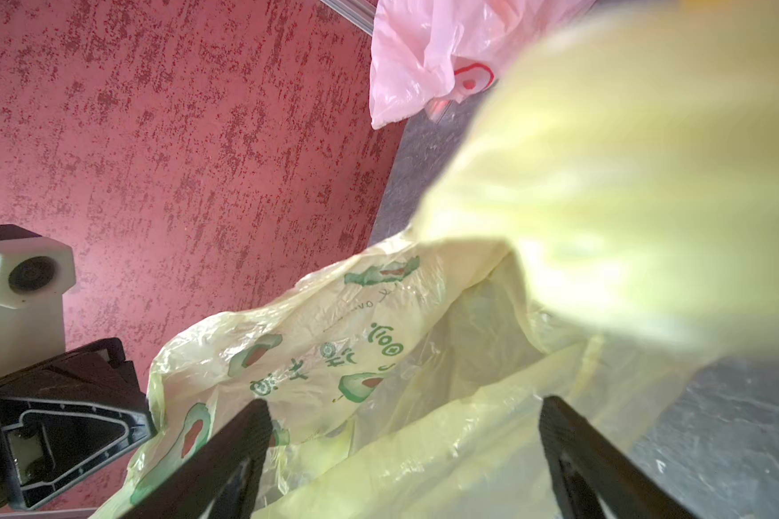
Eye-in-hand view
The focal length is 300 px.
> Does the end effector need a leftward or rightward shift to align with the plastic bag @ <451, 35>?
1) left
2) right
2
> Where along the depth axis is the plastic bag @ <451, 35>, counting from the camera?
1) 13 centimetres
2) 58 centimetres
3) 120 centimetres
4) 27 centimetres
4
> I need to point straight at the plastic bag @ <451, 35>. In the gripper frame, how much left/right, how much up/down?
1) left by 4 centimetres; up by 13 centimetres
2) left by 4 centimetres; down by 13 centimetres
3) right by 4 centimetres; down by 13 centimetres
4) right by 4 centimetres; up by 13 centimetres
4
